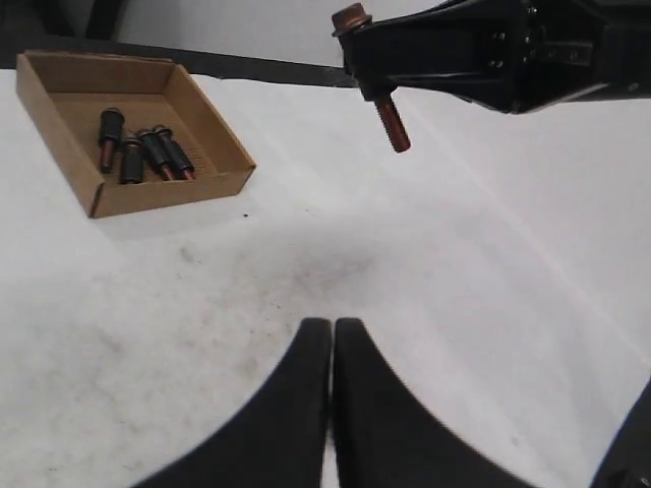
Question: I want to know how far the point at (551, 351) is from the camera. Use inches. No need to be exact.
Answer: roughly 23 inches

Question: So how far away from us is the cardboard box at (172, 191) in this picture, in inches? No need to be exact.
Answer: roughly 17 inches

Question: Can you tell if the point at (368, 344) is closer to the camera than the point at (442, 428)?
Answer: no

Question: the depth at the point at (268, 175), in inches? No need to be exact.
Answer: roughly 22 inches

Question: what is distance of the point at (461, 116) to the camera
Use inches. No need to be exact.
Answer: roughly 32 inches

